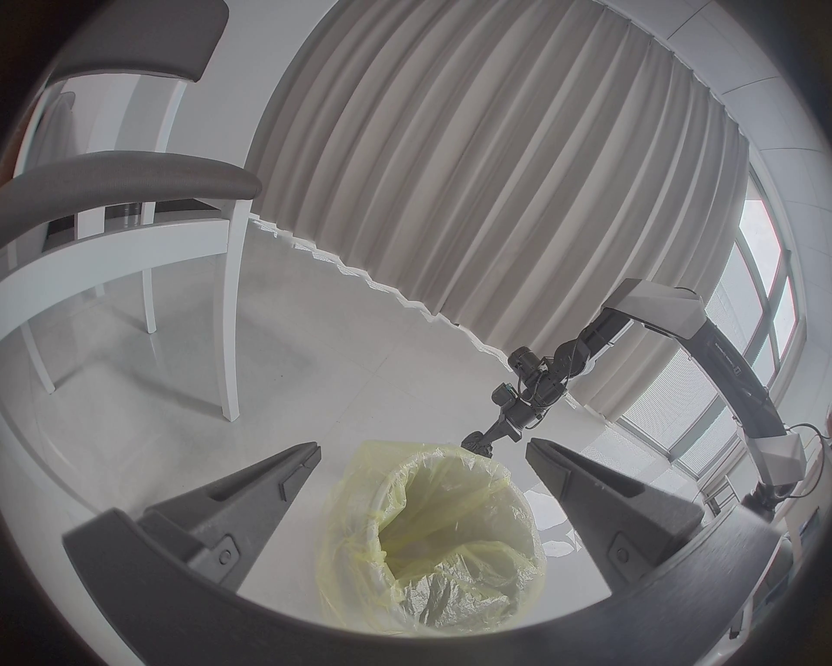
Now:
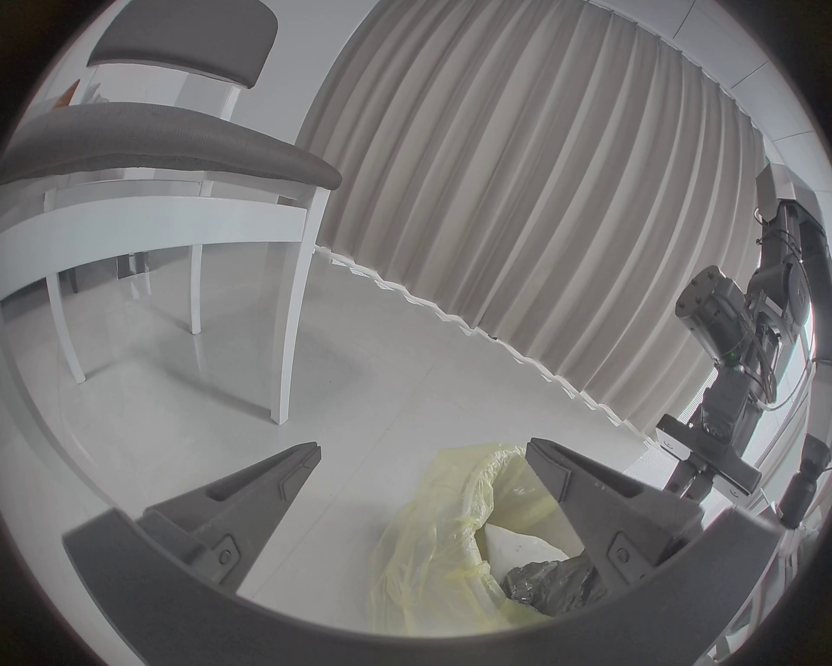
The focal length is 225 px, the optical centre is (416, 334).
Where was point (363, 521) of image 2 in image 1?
[312, 512]
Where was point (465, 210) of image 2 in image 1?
[429, 195]
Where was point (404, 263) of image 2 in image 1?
[367, 248]
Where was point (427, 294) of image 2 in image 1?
[390, 280]
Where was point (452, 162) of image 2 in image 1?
[418, 145]
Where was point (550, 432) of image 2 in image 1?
hidden
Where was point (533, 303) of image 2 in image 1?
[495, 290]
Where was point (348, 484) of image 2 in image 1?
hidden
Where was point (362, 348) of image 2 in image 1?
[316, 340]
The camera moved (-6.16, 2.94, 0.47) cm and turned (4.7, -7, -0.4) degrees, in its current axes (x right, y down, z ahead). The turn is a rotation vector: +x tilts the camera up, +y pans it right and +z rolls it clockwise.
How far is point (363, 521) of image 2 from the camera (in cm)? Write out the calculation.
Match in image 1: (312, 512)
Lens distortion: too large to triangulate
Depth by eye ≈ 30.1 cm
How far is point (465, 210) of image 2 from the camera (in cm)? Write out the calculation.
Match in image 1: (429, 195)
Lens distortion: too large to triangulate
Depth by eye ≈ 116.8 cm
